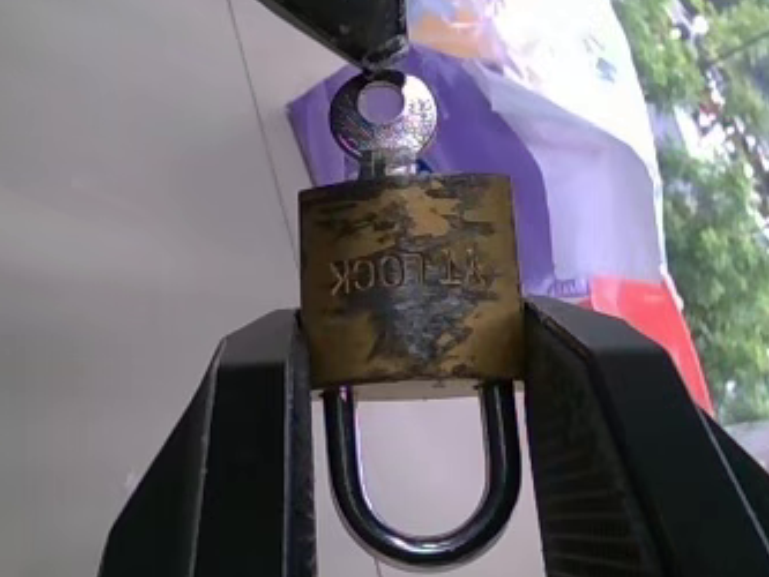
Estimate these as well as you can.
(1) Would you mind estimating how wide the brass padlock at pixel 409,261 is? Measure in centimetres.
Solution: 2.4 centimetres
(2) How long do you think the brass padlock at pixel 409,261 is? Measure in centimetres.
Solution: 5.9 centimetres
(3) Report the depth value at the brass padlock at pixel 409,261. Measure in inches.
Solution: 4.0 inches
